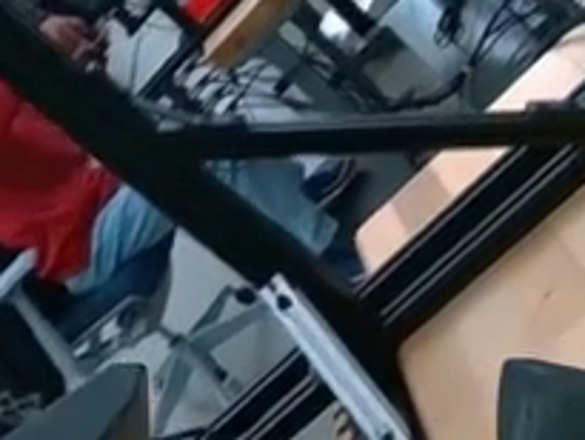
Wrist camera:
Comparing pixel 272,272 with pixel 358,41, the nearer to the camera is pixel 272,272.
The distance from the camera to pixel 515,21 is 2.40 m.
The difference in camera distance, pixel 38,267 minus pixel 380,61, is -0.48 m.
